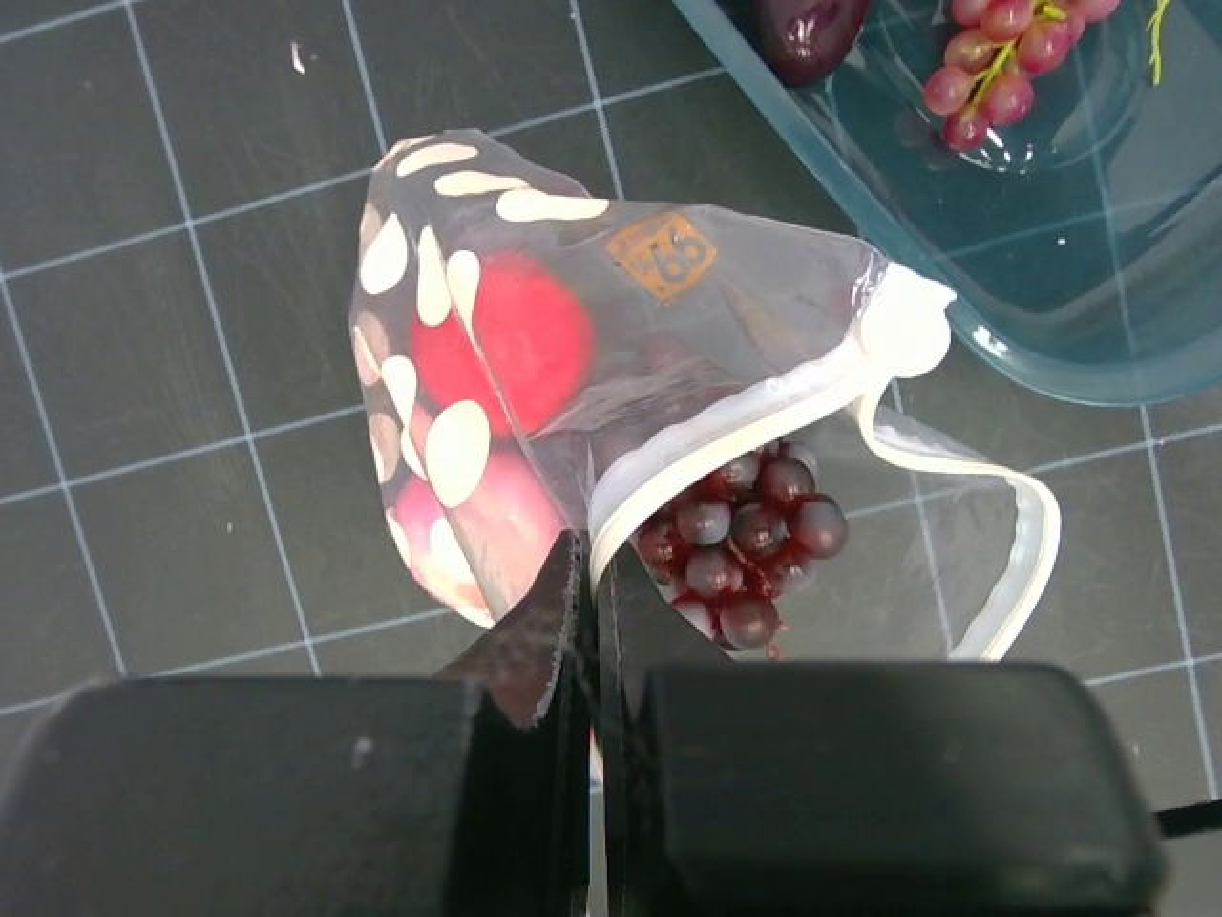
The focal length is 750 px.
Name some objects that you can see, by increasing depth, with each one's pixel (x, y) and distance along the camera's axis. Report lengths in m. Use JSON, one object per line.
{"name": "red round fruit", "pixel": [747, 621], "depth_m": 0.264}
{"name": "red round fruit", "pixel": [820, 526], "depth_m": 0.266}
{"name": "red round fruit", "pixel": [701, 522], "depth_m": 0.269}
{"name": "red round fruit", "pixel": [785, 482], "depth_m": 0.269}
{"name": "red round fruit", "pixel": [758, 530], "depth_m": 0.270}
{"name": "dark grape bunch", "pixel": [758, 528], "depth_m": 0.270}
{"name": "red round fruit", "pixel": [711, 572], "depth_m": 0.271}
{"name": "red round fruit", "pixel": [659, 545], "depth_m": 0.281}
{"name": "purple eggplant", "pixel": [802, 41], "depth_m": 0.281}
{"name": "red grape bunch", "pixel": [982, 85], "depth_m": 0.308}
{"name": "pink round fruit", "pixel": [948, 88], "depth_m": 0.309}
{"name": "red round fruit", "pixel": [967, 128], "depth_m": 0.312}
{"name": "blue plastic bin", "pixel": [1081, 249], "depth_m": 0.339}

